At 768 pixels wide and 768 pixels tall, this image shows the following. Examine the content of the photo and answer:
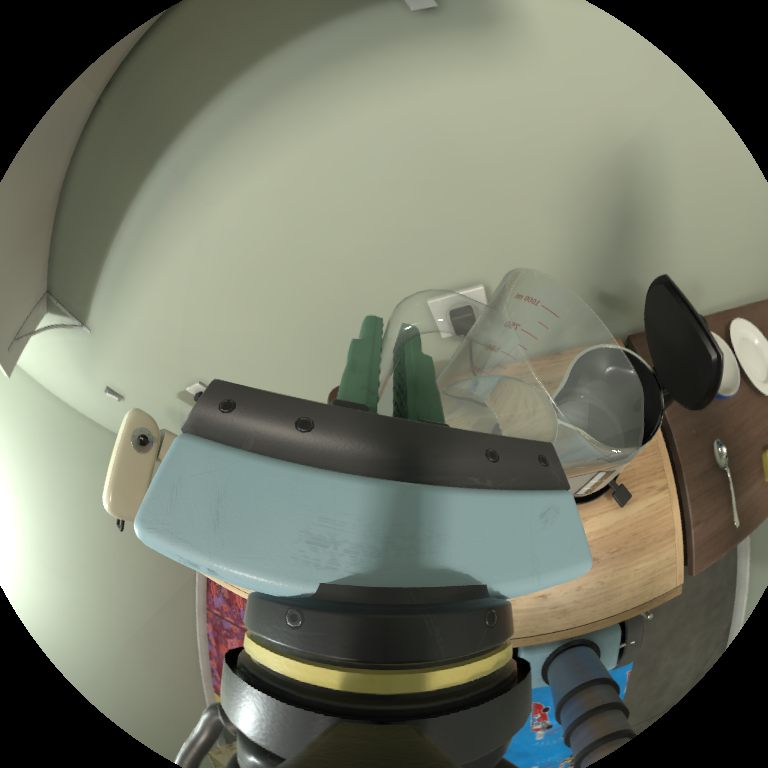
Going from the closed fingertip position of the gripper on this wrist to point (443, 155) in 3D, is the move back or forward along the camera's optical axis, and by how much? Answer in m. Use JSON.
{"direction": "forward", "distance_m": 0.037}

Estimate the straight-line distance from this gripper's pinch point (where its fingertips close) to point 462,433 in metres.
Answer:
0.092

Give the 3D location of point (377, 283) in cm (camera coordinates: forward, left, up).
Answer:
(33.5, 0.9, 13.6)

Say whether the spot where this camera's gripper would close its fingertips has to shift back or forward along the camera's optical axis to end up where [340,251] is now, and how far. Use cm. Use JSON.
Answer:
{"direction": "forward", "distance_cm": 14.2}

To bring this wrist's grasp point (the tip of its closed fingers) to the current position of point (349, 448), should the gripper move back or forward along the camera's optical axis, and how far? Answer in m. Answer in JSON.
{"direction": "back", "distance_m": 0.092}

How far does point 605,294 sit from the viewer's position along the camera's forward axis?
1.009 ft

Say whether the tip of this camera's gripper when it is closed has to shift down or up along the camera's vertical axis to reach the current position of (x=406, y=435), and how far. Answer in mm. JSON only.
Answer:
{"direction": "down", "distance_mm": 42}

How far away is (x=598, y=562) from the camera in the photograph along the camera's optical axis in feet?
0.770

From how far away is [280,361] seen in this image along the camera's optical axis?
0.483 metres

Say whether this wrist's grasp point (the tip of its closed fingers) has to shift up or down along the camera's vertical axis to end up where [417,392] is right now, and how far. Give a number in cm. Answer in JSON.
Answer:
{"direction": "down", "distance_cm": 3.2}

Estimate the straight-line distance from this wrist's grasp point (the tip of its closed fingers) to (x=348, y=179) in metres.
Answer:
0.199

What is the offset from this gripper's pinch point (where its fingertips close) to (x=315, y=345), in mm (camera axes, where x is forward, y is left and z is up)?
(295, 123, 39)

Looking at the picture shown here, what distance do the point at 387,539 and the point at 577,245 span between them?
0.397 metres

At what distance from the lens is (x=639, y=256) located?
23.0 cm

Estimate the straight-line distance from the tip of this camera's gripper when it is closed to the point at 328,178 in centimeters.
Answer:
20.5

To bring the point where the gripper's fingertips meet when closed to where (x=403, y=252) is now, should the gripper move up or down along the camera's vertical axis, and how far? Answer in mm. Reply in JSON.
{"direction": "up", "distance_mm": 133}

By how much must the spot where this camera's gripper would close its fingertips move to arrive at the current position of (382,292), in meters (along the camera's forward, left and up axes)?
(0.199, 0.005, 0.099)

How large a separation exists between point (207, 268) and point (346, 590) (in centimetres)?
41.0

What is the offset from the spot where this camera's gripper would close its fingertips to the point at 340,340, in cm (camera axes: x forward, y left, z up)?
(28.4, 7.6, 4.5)
